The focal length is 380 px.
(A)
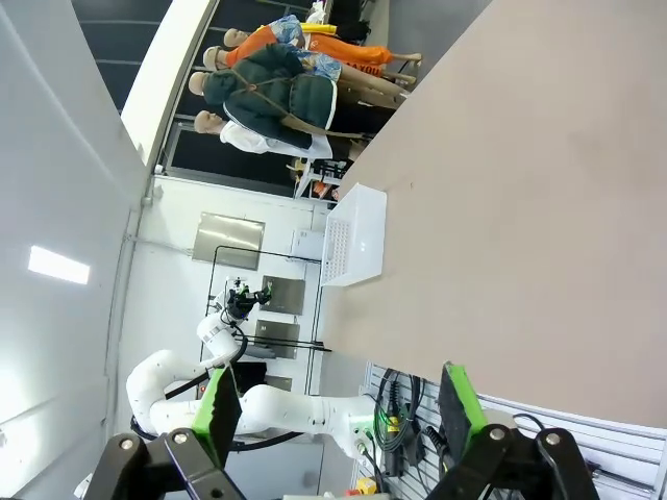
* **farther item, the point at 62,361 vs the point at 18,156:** point at 62,361
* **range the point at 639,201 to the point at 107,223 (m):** 3.83
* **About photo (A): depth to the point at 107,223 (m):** 3.18
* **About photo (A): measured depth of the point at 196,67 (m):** 4.41
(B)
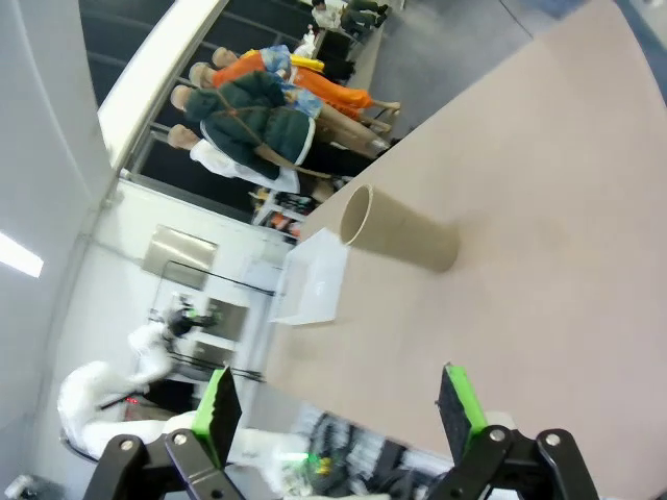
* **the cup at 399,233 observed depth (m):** 0.48
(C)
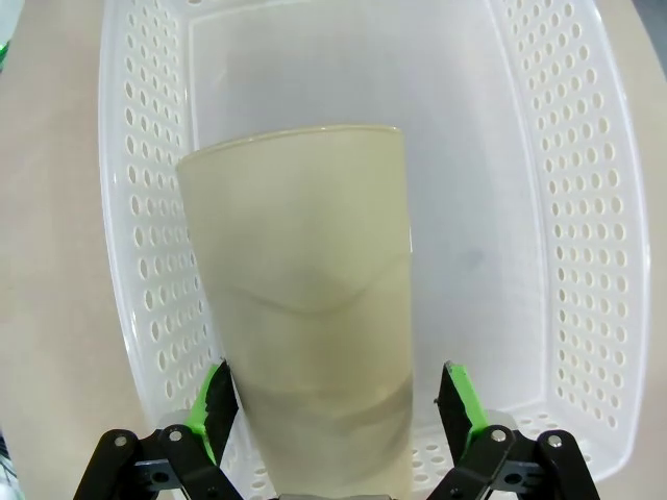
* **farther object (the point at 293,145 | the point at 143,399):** point at 143,399
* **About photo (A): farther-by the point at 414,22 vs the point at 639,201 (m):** 2.87
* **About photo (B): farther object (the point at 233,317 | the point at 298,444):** point at 233,317
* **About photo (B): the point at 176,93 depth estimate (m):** 2.04
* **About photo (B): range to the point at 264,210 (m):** 3.51
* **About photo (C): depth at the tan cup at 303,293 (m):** 0.11
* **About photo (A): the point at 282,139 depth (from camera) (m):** 2.26
